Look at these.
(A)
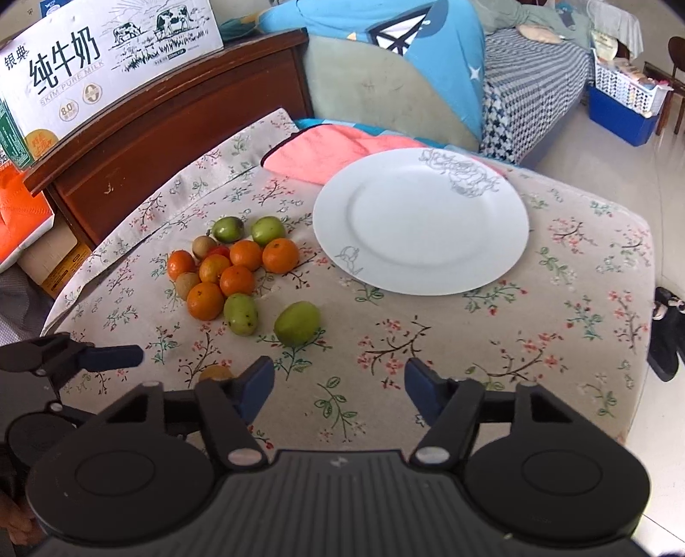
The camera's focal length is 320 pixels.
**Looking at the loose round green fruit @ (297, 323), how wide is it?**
around 3.6 cm

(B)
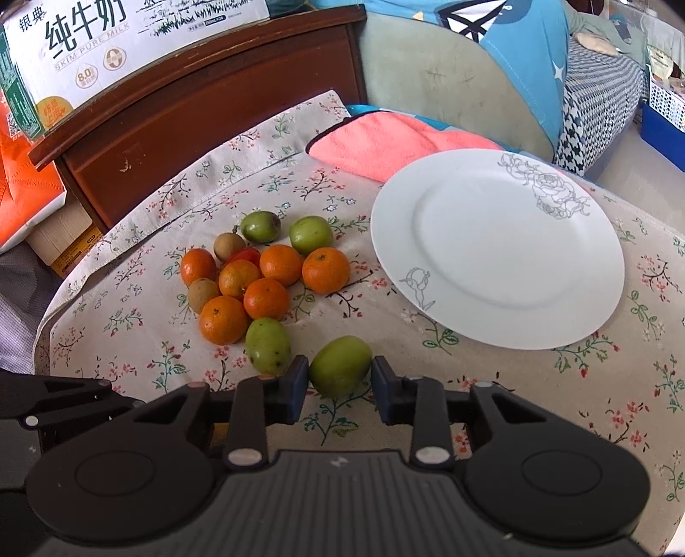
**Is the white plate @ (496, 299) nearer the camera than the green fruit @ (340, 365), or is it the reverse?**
the green fruit

